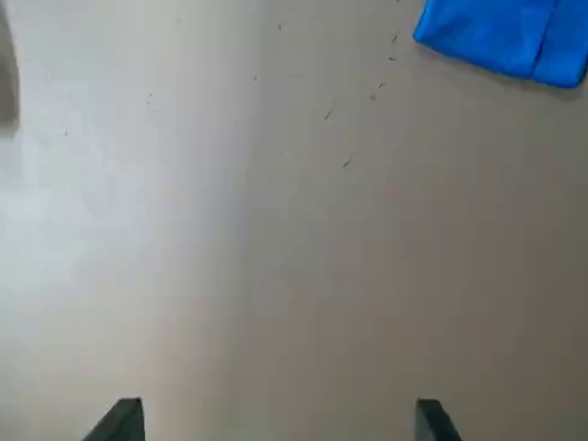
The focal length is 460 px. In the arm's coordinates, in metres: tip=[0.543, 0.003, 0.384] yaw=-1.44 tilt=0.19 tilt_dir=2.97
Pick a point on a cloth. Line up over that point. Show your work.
Cloth: pixel (516, 14)
Where the gripper would land: (320, 192)
Offset right in the picture ≈ 0.190 m
Offset up in the picture ≈ 0.176 m
Picture right, in the arm's axes = (cos(yaw), sin(yaw)) = (cos(-1.44), sin(-1.44)) = (0.130, -0.991)
Picture up, in the arm's axes = (-sin(yaw), cos(yaw)) = (0.991, 0.130)
Move = offset right × picture right + offset up × picture up = 0.190 × (0.130, -0.991) + 0.176 × (0.991, 0.130) = (0.199, -0.165) m
New position = tip + move = (0.543, 0.003) + (0.199, -0.165) = (0.742, -0.162) m
Length of the move = √(0.199² + (-0.165)²) = 0.259 m
Lined up before moving (within 0.02 m)? 0.259 ≥ 0.02, so no
